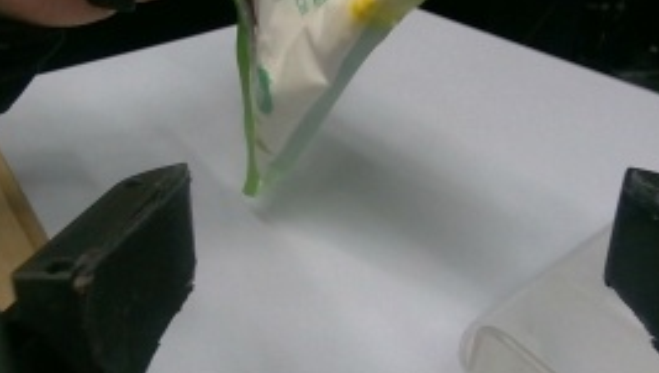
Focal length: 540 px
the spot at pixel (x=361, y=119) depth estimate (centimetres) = 46.3
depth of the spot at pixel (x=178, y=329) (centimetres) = 28.9
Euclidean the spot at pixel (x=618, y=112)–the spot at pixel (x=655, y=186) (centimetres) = 44.0
